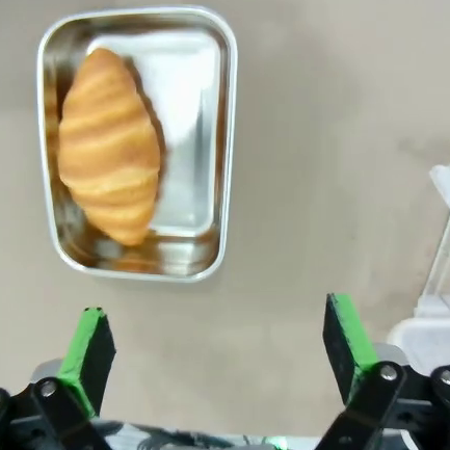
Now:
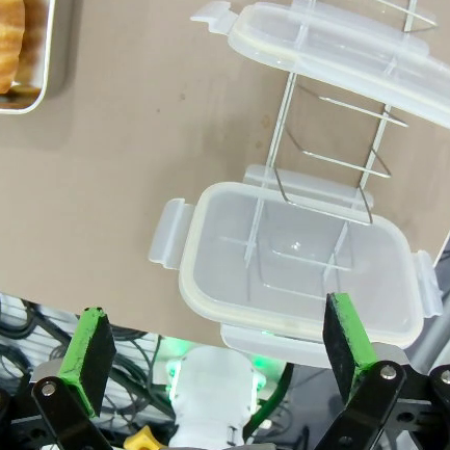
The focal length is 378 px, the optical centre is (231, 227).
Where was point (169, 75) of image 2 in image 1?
[341, 214]
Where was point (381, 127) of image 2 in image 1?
out of view
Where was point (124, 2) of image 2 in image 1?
[287, 130]
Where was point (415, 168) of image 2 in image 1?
out of view
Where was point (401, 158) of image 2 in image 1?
out of view
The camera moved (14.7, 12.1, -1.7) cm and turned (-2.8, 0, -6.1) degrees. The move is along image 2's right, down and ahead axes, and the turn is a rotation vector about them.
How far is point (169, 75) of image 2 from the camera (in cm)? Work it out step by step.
Match in image 1: (341, 214)
Lens distortion: too large to triangulate
Depth ≈ 31.8 cm
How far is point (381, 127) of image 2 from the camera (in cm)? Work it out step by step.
Match in image 1: out of view, so can't triangulate
Depth ≈ 32.6 cm
